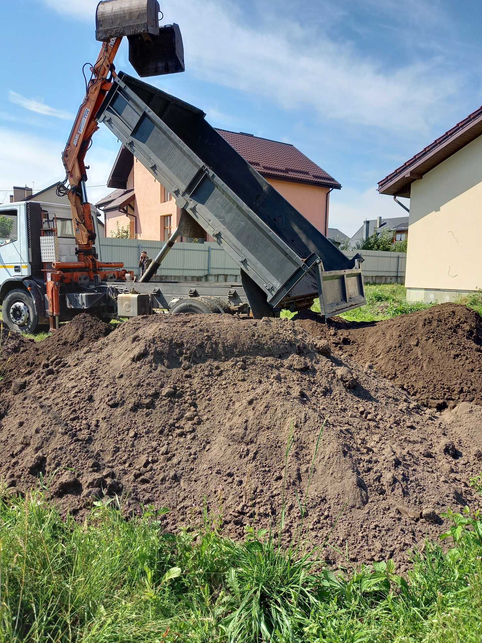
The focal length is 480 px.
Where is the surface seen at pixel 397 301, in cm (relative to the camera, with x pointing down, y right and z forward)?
(-59, 469, 1432)

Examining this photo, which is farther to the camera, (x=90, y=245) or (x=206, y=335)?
(x=90, y=245)

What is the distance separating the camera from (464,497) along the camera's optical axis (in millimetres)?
3380

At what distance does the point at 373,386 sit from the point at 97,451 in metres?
2.75

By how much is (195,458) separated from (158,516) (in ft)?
1.74

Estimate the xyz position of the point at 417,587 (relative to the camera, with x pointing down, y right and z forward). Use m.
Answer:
(1.37, 0.91, 2.46)

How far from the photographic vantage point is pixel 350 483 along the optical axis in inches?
122

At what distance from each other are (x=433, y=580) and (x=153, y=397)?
7.60ft

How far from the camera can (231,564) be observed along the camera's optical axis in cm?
251

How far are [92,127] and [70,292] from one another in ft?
10.8

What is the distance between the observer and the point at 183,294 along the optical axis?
7.83m

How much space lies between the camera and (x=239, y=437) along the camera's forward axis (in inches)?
137

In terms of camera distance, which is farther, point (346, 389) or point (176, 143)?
point (176, 143)

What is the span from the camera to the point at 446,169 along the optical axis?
43.4ft

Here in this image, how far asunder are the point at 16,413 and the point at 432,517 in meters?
3.42

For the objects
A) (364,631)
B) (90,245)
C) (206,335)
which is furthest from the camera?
(90,245)

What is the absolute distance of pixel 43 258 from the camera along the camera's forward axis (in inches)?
395

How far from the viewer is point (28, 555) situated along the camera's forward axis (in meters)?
2.30

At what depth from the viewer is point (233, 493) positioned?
10.1ft

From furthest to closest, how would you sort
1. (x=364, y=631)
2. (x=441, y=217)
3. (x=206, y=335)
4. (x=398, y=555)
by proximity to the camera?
(x=441, y=217) → (x=206, y=335) → (x=398, y=555) → (x=364, y=631)

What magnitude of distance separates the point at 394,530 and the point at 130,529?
1.56 m

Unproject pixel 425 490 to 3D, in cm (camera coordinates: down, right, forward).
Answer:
(116, 127, 328)

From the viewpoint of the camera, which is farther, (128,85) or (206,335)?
(128,85)
